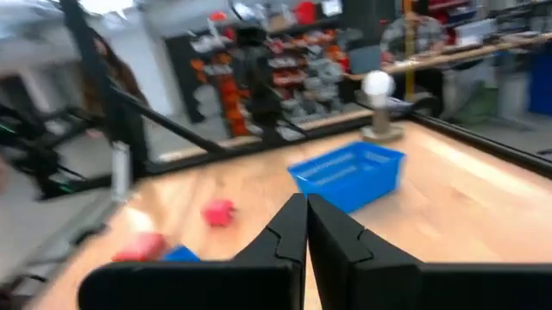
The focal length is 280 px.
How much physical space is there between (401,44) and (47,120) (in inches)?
108.30

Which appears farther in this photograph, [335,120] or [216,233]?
[335,120]

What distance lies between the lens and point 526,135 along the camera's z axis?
2146 mm

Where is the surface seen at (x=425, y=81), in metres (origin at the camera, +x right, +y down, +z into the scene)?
(1.410, -0.714, 2.639)

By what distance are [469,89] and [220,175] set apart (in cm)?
272.1

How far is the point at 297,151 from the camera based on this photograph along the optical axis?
2.222 ft

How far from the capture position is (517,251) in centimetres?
27.9

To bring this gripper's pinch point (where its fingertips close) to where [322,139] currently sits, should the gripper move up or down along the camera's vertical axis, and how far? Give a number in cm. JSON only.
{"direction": "up", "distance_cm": 6.3}

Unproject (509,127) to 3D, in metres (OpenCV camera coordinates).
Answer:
(1.965, -0.242, 2.342)

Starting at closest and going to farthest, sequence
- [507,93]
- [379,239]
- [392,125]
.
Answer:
[379,239], [392,125], [507,93]

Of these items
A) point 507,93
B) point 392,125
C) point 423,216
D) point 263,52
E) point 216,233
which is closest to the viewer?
point 423,216

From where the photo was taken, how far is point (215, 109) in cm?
262.3

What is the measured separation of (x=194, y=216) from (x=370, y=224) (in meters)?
0.294

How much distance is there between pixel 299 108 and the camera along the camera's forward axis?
7.300ft

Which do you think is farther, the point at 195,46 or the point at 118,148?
the point at 195,46

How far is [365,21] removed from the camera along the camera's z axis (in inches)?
138.26

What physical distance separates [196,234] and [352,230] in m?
0.401

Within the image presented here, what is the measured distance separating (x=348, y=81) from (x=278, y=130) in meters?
1.627

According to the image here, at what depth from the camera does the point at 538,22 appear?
8.939 ft

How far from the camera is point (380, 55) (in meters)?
2.045

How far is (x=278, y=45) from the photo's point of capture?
6.852 feet

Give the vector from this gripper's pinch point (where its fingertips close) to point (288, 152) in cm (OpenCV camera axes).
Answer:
(1.6, -2.7, 56.8)

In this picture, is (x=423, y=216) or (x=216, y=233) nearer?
(x=423, y=216)

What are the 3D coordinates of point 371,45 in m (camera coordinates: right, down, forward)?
(0.686, -0.813, 2.030)

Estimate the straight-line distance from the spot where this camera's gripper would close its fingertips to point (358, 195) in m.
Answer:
0.306

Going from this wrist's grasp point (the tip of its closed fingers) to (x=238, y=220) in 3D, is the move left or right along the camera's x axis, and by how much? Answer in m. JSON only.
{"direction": "left", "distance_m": 0.072}

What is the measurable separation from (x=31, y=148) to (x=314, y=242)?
0.854 meters
